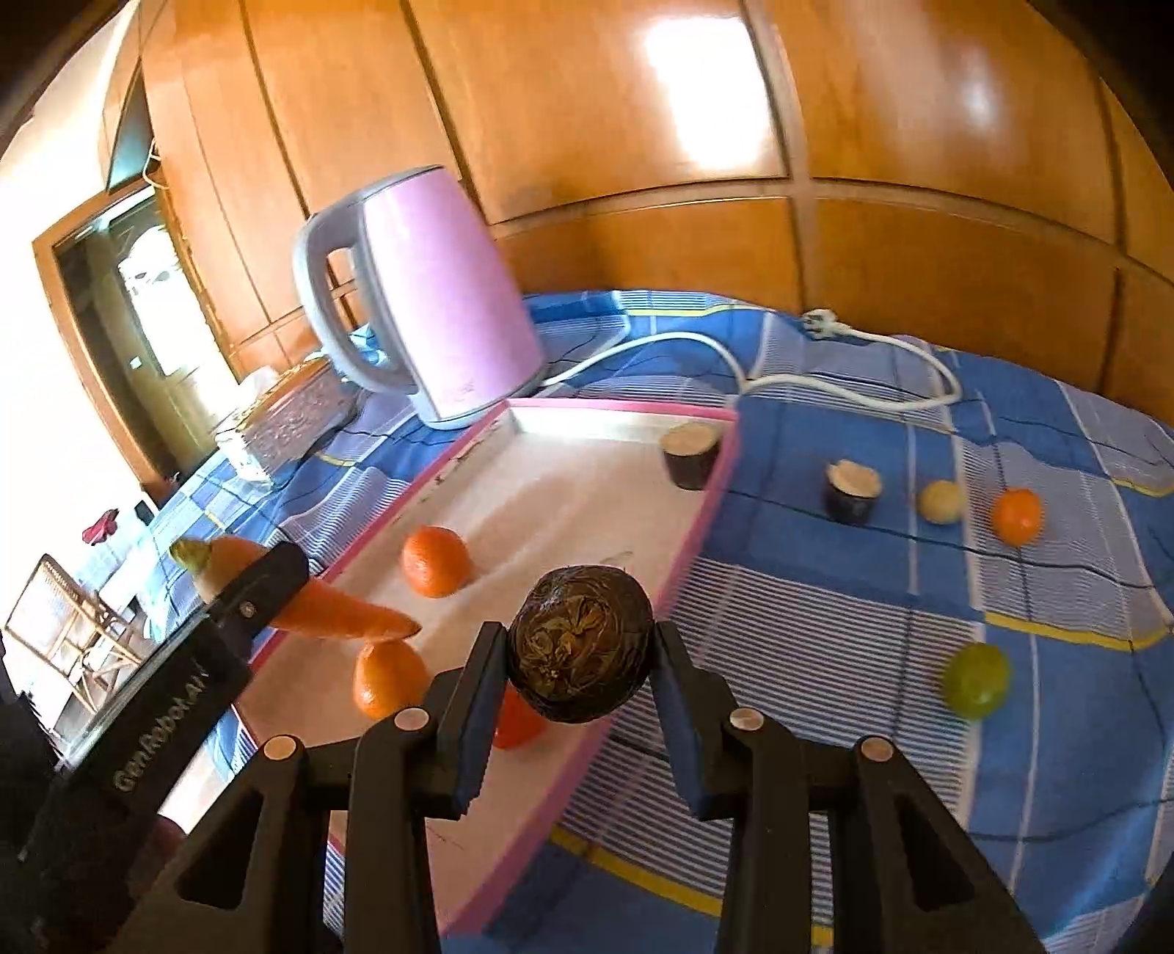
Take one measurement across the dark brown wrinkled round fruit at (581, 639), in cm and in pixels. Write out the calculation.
Real size ≈ 4.1 cm
Opposite edges: (580, 724), (583, 565)
Size in the image = √((583 - 580)² + (724 - 565)²) = 159 px
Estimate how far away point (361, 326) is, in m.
0.740
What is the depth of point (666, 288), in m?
0.453
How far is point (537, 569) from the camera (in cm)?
24.5
